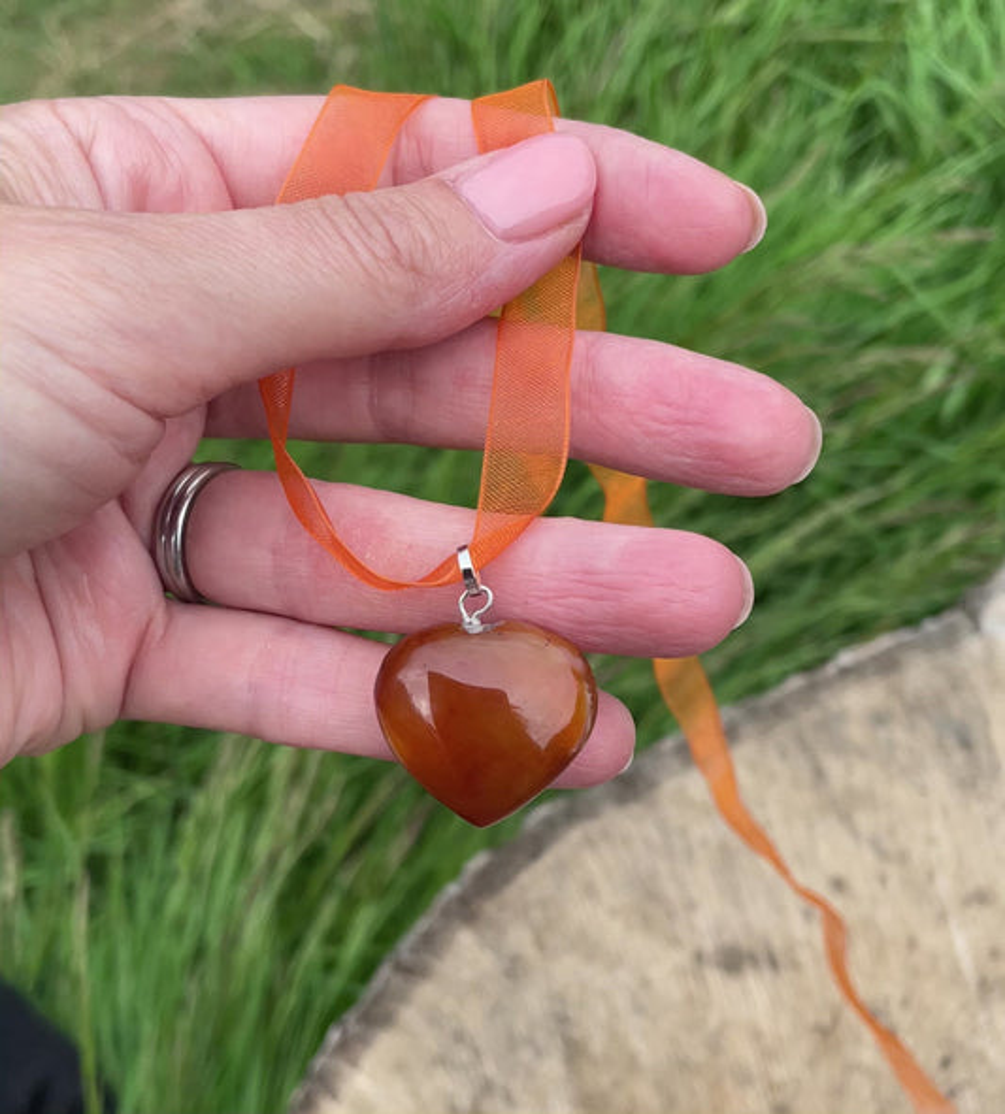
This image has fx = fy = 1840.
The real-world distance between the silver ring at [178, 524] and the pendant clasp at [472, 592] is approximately 41 millimetres.
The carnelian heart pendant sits 206 millimetres from the camera.
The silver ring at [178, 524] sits 237 millimetres from the camera.
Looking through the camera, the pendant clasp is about 223 millimetres away.
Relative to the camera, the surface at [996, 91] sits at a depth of 285 millimetres.
